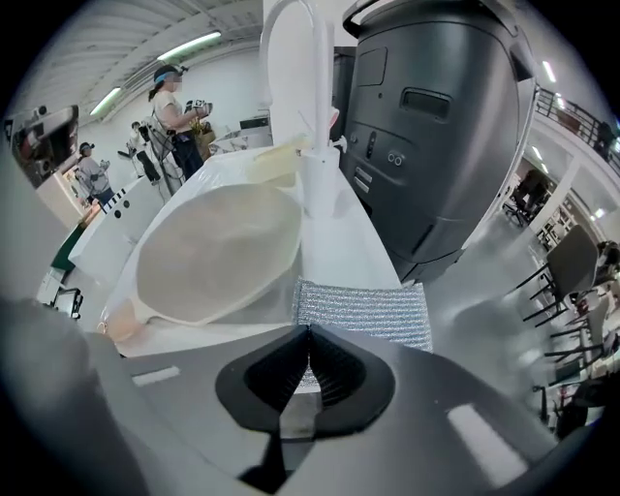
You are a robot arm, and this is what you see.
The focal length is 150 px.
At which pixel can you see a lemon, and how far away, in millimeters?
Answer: I can't see the lemon here.
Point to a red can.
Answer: I can't tell, because I don't see any red can.
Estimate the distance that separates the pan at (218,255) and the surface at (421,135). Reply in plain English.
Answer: Just about 522 millimeters.
